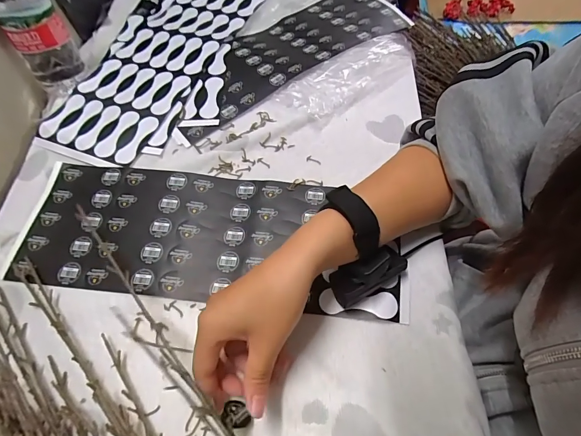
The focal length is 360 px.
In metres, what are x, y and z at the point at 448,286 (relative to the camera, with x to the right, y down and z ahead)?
(0.156, 0.067, 0.338)

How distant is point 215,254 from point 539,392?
297 millimetres

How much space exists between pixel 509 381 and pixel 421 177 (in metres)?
0.20

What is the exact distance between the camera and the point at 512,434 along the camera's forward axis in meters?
0.30

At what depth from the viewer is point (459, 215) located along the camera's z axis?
0.35m

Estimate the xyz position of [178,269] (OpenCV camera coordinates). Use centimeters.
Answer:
(-11.2, 5.2, 37.1)

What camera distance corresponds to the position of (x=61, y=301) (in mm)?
373

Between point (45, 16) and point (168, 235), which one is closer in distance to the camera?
point (168, 235)

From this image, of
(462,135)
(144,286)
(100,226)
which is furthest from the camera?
(100,226)

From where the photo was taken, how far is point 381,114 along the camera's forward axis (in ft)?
1.47

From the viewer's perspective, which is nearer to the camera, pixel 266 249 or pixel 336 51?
pixel 266 249

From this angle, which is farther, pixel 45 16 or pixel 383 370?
pixel 45 16

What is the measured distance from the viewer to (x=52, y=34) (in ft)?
1.52

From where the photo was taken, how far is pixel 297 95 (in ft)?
1.54

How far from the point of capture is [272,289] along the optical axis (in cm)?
26.7

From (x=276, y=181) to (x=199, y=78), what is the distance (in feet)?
0.67

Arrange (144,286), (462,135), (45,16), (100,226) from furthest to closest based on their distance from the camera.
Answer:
1. (45,16)
2. (100,226)
3. (144,286)
4. (462,135)

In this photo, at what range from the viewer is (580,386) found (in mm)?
186

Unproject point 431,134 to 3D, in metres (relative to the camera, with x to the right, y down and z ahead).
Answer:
(0.134, -0.079, 0.327)

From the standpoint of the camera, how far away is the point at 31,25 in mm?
446

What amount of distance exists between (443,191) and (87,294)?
359mm

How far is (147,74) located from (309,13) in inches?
10.74

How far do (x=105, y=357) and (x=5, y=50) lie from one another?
0.40 m
